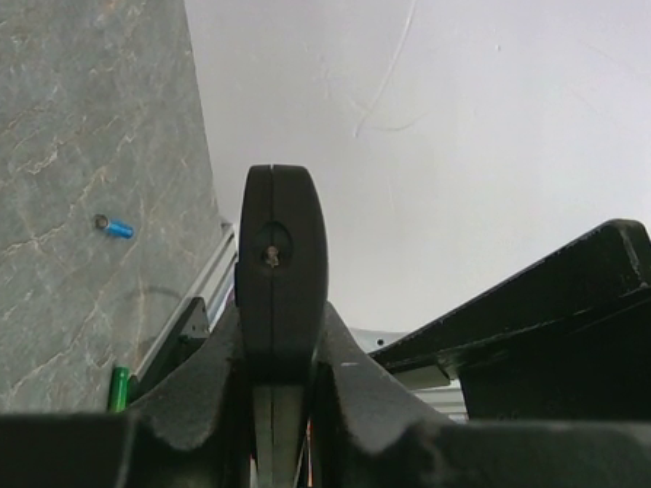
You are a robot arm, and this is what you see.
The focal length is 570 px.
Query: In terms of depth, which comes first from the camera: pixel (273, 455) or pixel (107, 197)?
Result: Pixel (273, 455)
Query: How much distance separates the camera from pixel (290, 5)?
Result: About 682 millimeters
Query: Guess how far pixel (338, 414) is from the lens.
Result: About 78 millimeters
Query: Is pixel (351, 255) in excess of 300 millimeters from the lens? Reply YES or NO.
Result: YES
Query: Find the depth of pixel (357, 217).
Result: About 781 millimeters
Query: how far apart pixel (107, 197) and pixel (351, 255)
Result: About 435 millimeters
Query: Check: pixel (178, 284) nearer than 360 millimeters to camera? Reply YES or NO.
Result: NO
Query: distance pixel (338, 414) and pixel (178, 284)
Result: About 509 millimeters
